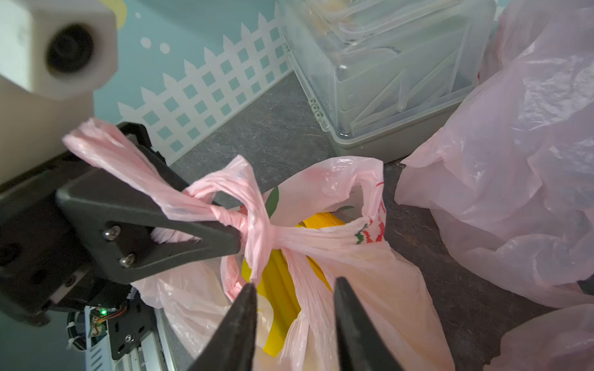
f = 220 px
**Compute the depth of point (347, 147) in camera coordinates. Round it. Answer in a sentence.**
Point (347, 147) lies at roughly 34 cm from the camera.

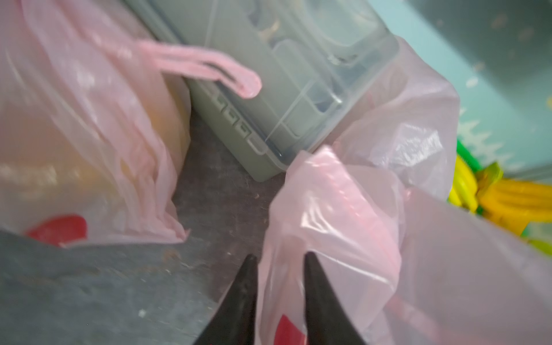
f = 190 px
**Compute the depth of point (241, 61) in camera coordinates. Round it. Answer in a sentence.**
Point (241, 61) lies at roughly 19 cm from the camera.

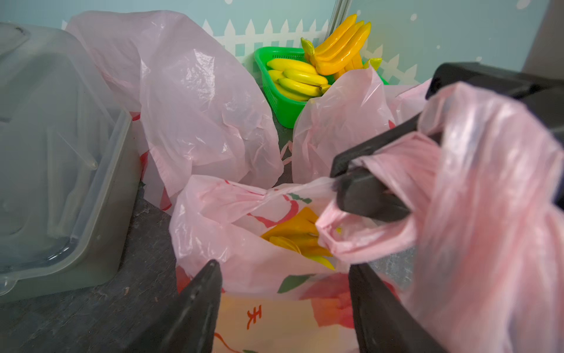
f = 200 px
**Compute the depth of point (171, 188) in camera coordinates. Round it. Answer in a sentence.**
Point (171, 188) lies at roughly 22 cm from the camera.

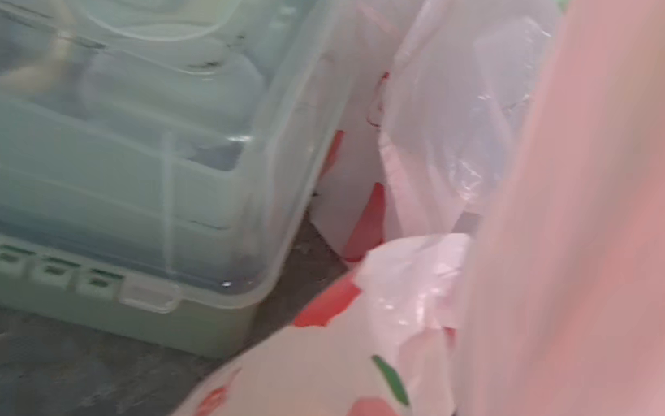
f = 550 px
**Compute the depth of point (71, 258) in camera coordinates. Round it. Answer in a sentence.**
Point (71, 258) lies at roughly 31 cm from the camera.

